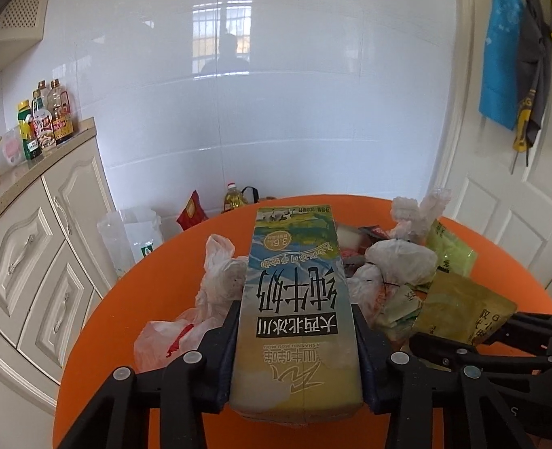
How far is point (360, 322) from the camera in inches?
3.59

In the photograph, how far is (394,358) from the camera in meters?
0.066

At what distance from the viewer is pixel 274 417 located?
0.221 ft

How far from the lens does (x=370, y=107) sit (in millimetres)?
781

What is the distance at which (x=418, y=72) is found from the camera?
2.191 feet

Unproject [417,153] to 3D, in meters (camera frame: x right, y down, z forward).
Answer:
(0.564, -0.291, 0.866)

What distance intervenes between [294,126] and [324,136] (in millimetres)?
116

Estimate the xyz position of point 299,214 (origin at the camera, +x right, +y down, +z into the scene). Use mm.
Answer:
(13, -6, 146)

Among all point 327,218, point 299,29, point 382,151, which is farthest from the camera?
point 382,151

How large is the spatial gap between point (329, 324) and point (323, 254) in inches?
1.51

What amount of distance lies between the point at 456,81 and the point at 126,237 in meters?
1.293

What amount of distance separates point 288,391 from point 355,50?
2.952 feet

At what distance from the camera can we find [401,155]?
0.879 metres

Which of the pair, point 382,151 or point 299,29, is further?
point 382,151

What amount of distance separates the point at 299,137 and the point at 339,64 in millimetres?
305

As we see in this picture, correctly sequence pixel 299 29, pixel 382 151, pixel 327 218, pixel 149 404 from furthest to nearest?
1. pixel 382 151
2. pixel 299 29
3. pixel 327 218
4. pixel 149 404

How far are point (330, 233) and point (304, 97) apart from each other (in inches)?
30.93

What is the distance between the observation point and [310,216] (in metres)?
0.143

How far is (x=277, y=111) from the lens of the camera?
816 mm

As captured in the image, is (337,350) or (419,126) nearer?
(337,350)

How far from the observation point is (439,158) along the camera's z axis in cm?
85.4

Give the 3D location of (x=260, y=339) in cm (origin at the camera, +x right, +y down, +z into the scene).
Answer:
(-0.6, 4.3, 8.6)

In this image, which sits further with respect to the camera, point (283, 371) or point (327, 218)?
point (327, 218)
